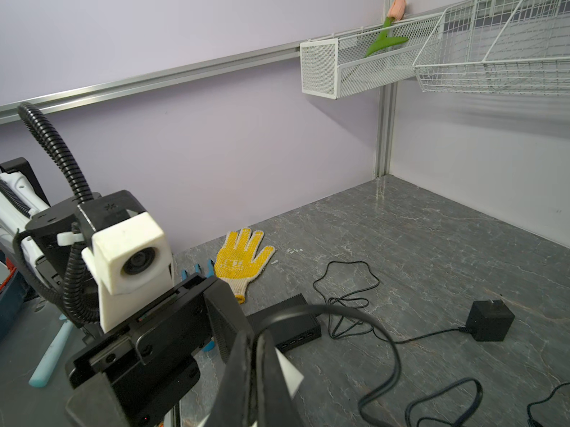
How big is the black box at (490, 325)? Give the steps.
Real size ≈ 5.4 cm
Edges: (490, 301), (490, 341)
Size in pixels = 341 − 301 = 40 px
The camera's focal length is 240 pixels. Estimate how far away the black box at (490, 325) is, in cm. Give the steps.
Distance = focal length × real size / size in pixels = 240 × 5.4 / 40 = 32.4 cm
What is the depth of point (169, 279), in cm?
18.1
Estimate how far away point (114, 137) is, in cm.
54.3
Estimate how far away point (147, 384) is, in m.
0.169
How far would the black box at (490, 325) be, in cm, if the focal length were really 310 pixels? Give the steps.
Distance = focal length × real size / size in pixels = 310 × 5.4 / 40 = 41.9 cm
